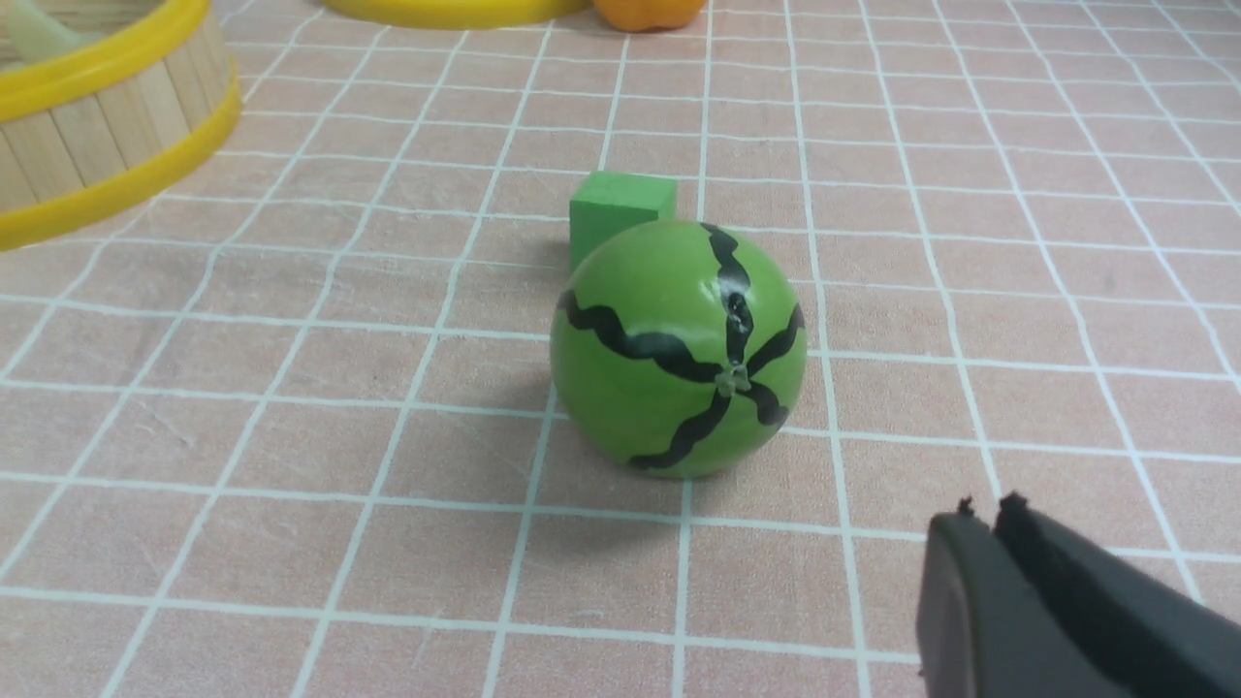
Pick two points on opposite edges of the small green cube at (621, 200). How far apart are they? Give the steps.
Actual size ≈ 3.6 cm
Opposite edges: (569, 227), (665, 178)
Apparent size = √((665 - 569)² + (227 - 178)²) = 108 px
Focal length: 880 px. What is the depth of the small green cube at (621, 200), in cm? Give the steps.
Depth = focal length × actual size / apparent size = 880 × 3.6 / 108 = 29.3 cm
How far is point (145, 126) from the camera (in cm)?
34.5
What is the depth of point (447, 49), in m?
0.462
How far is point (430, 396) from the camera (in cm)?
27.2
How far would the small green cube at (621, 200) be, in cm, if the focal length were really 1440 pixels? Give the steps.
Depth = focal length × actual size / apparent size = 1440 × 3.6 / 108 = 48.0 cm
